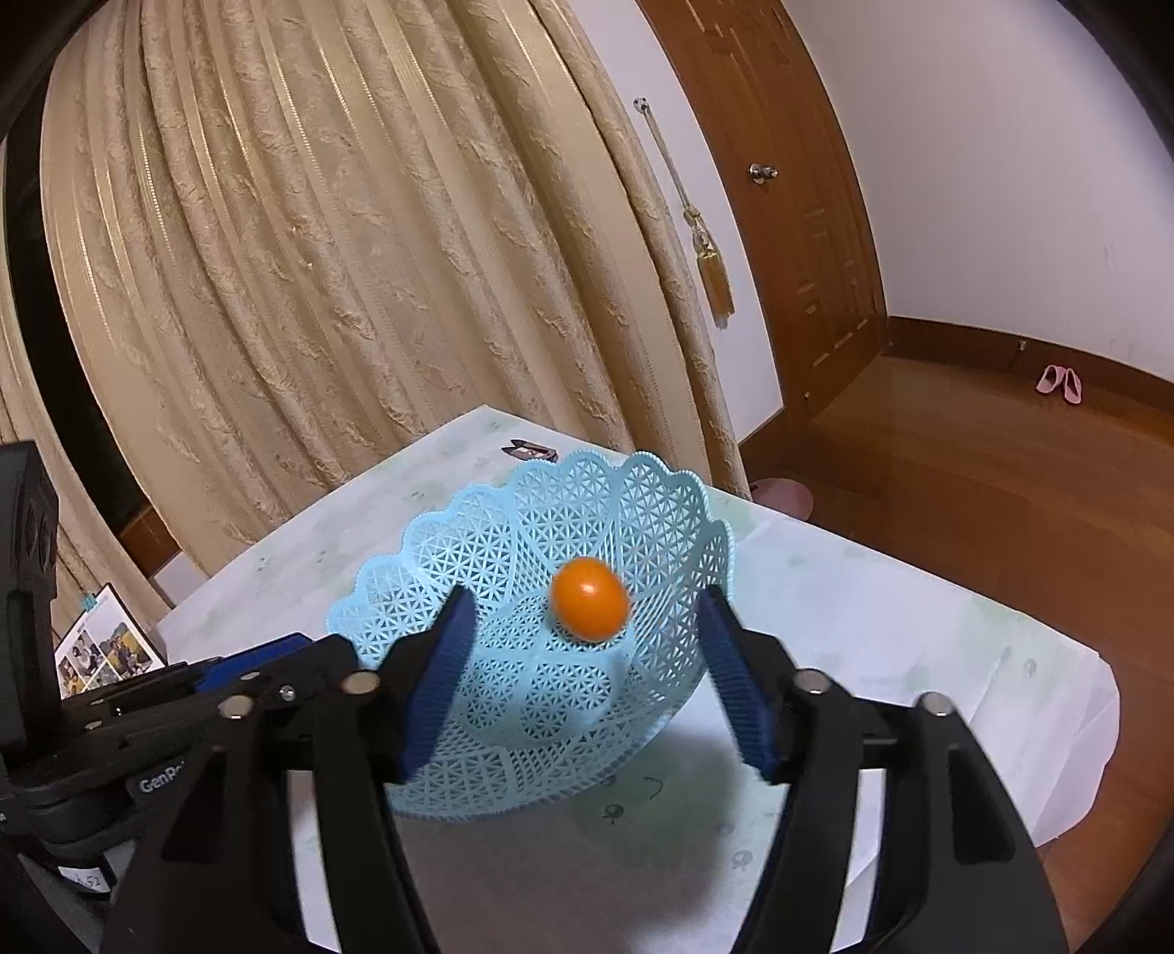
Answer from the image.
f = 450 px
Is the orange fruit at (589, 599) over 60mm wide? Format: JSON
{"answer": false}

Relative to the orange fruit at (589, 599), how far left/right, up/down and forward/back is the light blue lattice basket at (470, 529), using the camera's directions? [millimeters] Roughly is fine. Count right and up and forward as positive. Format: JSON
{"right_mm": -75, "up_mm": 22, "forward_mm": 83}

